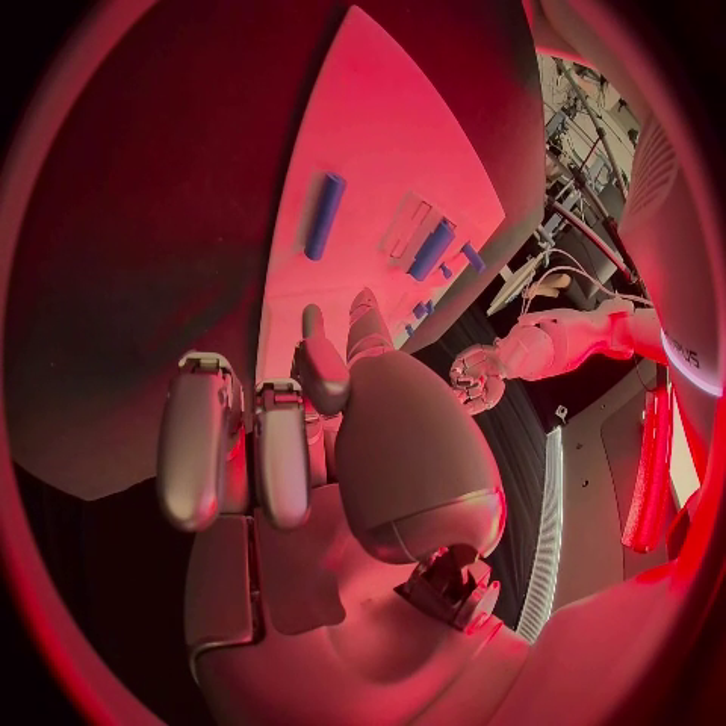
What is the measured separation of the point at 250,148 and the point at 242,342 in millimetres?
143

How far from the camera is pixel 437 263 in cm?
27.3

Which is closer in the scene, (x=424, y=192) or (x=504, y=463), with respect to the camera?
(x=424, y=192)

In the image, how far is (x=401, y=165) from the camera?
129 mm

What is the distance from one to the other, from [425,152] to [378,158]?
4.7 centimetres

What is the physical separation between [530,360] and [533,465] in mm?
2247

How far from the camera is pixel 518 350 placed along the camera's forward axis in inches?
13.01

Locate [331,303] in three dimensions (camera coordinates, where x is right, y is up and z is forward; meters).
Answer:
(-0.028, 0.051, 0.218)

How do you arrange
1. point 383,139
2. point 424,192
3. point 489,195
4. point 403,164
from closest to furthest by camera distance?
point 383,139
point 403,164
point 424,192
point 489,195

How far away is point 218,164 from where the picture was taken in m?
0.072

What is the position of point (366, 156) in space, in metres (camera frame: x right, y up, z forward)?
(0.006, 0.111, 0.111)

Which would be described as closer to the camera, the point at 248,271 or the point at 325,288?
the point at 248,271

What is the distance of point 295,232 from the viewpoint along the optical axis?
0.129m

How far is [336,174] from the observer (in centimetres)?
11.3

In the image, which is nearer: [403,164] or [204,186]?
[204,186]

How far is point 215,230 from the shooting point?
97mm

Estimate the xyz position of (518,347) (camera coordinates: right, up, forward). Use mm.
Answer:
(319, 23, 331)

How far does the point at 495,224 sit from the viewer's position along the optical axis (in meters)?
0.292

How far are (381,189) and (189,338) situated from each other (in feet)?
0.608

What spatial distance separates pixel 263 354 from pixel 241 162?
6.42 inches

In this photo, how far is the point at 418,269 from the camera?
0.703 ft

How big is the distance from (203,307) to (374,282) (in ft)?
0.590

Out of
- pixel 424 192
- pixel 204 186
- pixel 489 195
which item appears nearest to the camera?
pixel 204 186
